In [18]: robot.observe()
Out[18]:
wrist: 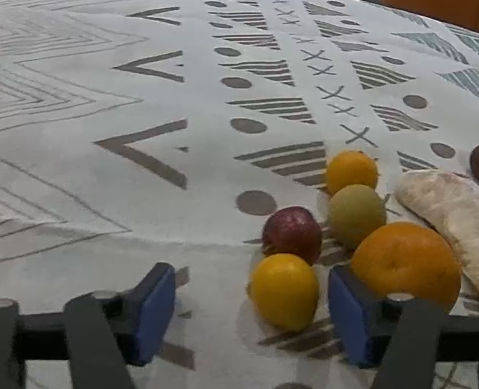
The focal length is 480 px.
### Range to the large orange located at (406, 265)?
0.157 metres

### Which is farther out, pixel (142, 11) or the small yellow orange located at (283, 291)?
pixel (142, 11)

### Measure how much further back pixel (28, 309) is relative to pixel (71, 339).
0.067 metres

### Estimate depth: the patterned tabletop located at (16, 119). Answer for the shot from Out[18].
0.218 metres

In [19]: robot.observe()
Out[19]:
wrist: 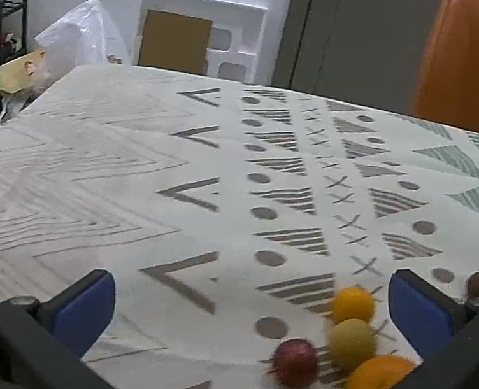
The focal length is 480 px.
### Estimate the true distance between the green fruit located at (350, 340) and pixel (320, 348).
0.022 metres

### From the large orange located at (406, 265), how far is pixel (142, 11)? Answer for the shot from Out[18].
0.285 metres

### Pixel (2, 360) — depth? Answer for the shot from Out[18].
0.072 metres

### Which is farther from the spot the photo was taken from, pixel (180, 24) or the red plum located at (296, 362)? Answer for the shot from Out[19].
pixel (180, 24)

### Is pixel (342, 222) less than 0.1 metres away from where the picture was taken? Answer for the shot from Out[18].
nope

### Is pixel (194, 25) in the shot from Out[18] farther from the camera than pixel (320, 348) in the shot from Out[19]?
yep

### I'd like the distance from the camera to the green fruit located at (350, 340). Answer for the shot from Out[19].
0.232 metres

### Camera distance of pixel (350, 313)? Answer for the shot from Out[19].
0.252 metres

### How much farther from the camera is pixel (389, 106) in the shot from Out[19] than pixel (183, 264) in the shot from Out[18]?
1.593 metres

